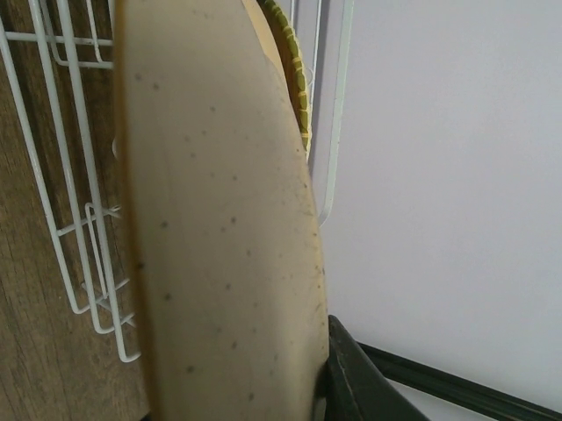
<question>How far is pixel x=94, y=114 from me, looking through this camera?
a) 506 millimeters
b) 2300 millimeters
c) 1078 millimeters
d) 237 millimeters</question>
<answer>d</answer>
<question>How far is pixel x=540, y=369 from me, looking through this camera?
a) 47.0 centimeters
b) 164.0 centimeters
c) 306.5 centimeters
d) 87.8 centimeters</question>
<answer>a</answer>
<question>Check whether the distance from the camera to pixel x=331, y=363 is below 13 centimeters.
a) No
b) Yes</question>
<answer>b</answer>
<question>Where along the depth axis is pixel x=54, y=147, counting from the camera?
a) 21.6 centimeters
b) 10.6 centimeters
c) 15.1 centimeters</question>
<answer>a</answer>
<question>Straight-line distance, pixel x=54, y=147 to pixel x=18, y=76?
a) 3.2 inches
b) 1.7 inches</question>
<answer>b</answer>
